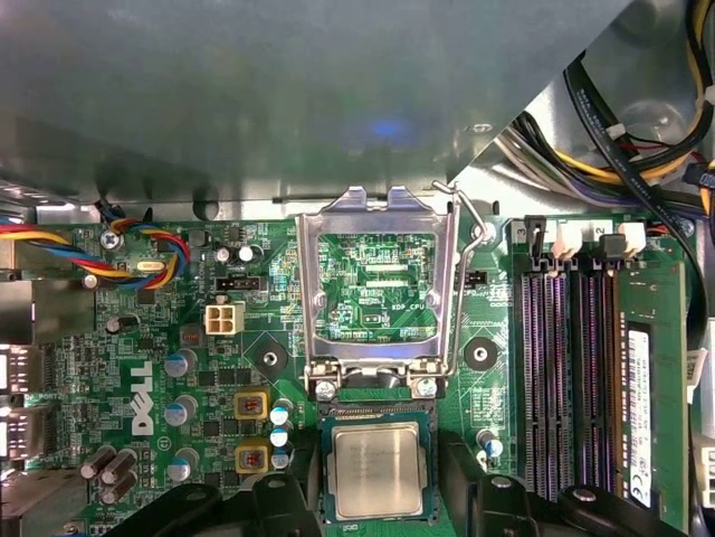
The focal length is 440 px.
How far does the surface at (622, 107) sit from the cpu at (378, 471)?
16.6 cm
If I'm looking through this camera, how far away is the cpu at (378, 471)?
15.2 cm
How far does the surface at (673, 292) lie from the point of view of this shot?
12.6 cm
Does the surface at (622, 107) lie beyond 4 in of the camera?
yes
